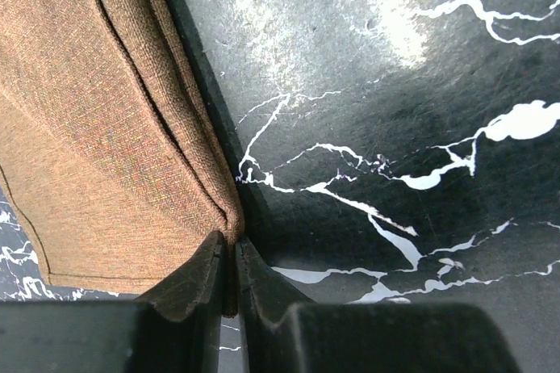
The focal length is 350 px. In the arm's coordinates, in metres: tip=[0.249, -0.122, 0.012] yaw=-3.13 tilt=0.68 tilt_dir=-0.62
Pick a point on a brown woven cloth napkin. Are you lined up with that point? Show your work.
Brown woven cloth napkin: pixel (61, 72)
Going straight down, the gripper lands at: (232, 236)
Error right in the image ≈ -0.092 m
Error up in the image ≈ 0.061 m
Image right, in the arm's axes = (cos(yaw), sin(yaw)) = (cos(-3.13), sin(-3.13)) = (-1.000, -0.012)
Image up, in the arm's axes = (-sin(yaw), cos(yaw)) = (0.012, -1.000)
Move = error right * image right + error up * image up = -0.092 * (-1.000, -0.012) + 0.061 * (0.012, -1.000) = (0.093, -0.060) m
Goal = tip + move = (0.249, -0.122) + (0.093, -0.060) = (0.342, -0.182) m
Length of the move = sqrt(0.093^2 + (-0.060)^2) = 0.111 m
Lined up (within 0.02 m)? 0.111 >= 0.02, so no
